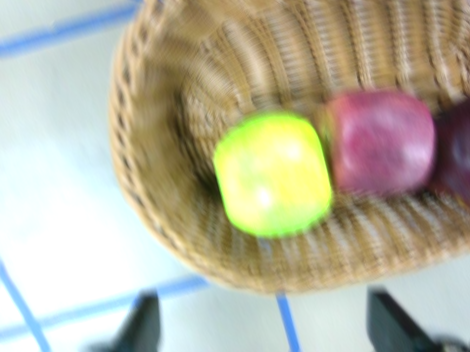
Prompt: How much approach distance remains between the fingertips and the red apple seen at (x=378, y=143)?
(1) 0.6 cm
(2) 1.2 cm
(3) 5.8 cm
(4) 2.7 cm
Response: 3

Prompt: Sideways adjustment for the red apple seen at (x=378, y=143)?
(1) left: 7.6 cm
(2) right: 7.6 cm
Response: 2

